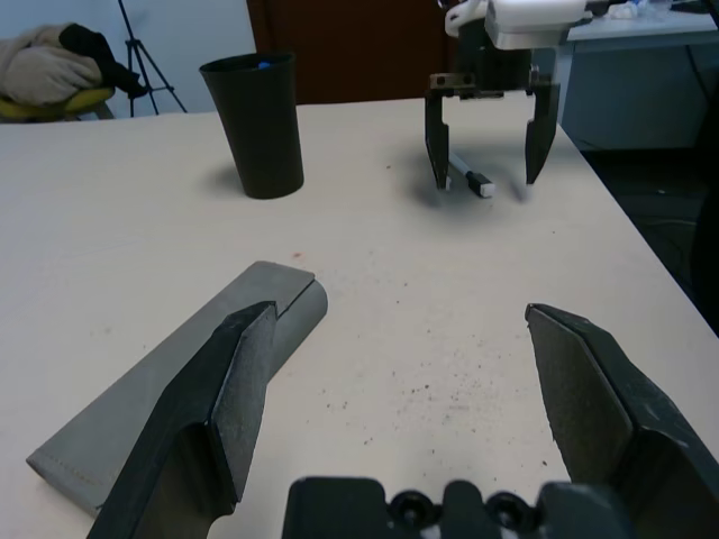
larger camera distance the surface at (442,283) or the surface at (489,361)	The surface at (442,283)
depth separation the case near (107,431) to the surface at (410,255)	5.1in
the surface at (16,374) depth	10.0in
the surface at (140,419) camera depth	7.3in
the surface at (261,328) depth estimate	4.2in
